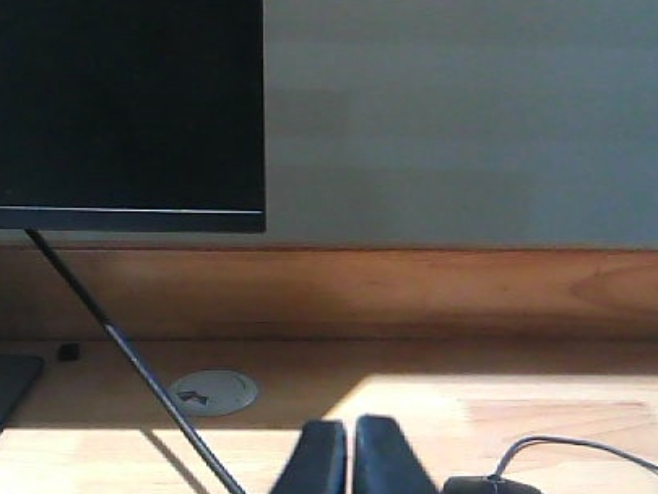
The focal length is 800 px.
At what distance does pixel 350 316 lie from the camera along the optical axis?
67.5 centimetres

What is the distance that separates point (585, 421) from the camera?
56.0cm

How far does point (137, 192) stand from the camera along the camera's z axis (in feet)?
1.49

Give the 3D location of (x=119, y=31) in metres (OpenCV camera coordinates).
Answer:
(-0.110, -0.112, 0.430)

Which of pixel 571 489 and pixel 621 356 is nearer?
pixel 571 489

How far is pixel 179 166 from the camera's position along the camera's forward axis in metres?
0.45

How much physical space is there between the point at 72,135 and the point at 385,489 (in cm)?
39.2

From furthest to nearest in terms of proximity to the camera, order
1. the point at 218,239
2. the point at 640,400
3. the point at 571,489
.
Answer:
the point at 218,239 → the point at 640,400 → the point at 571,489

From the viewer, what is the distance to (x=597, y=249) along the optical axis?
655 mm

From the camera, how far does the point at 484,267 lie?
25.98 inches

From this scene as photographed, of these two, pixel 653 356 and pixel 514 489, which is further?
pixel 653 356

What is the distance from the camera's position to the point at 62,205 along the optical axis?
1.499 ft

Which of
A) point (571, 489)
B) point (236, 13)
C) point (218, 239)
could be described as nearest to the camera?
point (236, 13)

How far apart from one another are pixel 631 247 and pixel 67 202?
1.461 feet

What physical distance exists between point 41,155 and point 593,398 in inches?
16.24

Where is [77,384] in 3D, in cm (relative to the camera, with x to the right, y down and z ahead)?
(-18.7, 10.3, 60.2)

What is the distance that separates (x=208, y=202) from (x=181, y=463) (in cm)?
17.0

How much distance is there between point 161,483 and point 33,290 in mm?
249

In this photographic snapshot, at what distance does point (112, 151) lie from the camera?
44.8 centimetres

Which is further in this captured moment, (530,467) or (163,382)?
(163,382)

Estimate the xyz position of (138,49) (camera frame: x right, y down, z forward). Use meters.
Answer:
(-0.100, -0.104, 0.433)

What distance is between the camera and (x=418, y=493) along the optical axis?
9.2 centimetres

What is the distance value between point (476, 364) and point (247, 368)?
0.599ft
